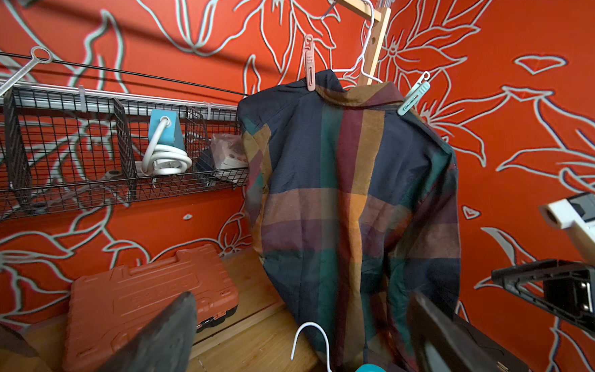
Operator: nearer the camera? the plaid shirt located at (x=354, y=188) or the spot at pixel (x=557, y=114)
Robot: plaid shirt located at (x=354, y=188)
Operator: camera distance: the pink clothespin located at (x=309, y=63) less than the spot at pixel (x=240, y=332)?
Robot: yes
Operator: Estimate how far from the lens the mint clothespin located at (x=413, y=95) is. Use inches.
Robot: 13.8
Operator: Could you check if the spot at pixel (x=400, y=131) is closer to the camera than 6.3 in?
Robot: no
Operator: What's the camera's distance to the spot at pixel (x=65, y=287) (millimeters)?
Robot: 467
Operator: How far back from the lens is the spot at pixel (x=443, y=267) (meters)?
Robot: 0.364
